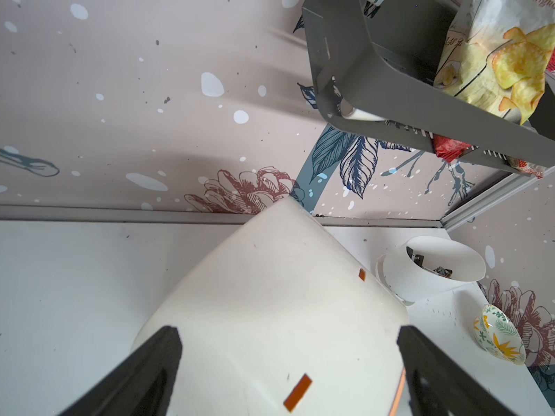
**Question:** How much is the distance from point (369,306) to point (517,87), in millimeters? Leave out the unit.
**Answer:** 250

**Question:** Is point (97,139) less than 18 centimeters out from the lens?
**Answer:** Nope.

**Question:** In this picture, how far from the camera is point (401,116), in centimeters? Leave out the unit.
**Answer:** 18.0

